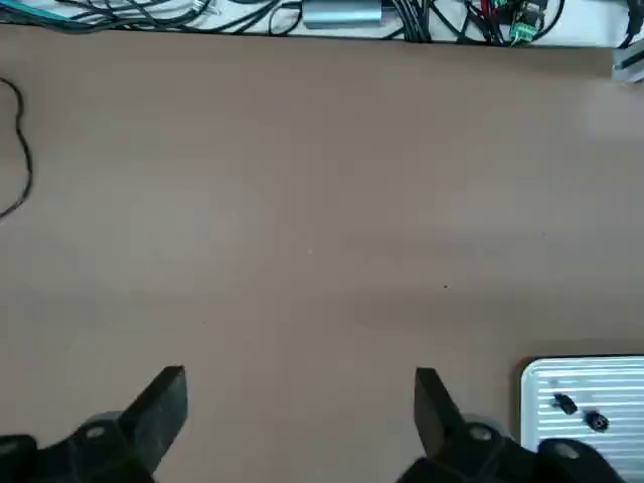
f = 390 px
[INFO] the surface at [435, 372] distance from viewpoint: 132 mm
[INFO] the tray at [604, 375] z-depth: 490 mm
[INFO] depth to the surface at [45, 458]: 95 mm
[INFO] true distance the tray at [604, 375] to the surface at [50, 392]: 694 mm
[INFO] estimated 3D distance, the surface at [45, 458] to the surface at [54, 81]: 522 mm
[INFO] the surface at [54, 81] camera depth: 471 mm
